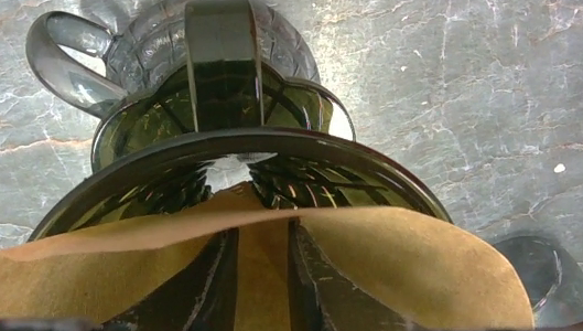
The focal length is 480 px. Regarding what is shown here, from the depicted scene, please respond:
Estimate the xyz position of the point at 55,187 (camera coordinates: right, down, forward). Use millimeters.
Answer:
(-136, 12, 267)

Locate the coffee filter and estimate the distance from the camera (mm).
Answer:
(420, 262), 118 mm

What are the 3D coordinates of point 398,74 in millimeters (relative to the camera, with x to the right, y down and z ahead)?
(60, -51, 272)

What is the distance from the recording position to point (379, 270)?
0.398ft

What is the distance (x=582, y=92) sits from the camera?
0.30 metres

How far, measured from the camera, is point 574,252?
360 millimetres

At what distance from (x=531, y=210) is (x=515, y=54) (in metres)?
0.12

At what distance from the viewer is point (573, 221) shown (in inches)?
13.55

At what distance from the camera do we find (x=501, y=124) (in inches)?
11.72

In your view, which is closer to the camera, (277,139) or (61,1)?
(277,139)

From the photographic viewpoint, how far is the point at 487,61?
0.28 meters

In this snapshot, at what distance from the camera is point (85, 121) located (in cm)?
25.4

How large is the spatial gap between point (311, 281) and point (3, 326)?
68 millimetres

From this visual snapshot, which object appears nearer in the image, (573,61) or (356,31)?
(356,31)

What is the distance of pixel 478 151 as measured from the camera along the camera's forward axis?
304 mm

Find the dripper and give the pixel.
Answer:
(234, 146)

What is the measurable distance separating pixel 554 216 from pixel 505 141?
8.0 centimetres

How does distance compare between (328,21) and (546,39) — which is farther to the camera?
(546,39)
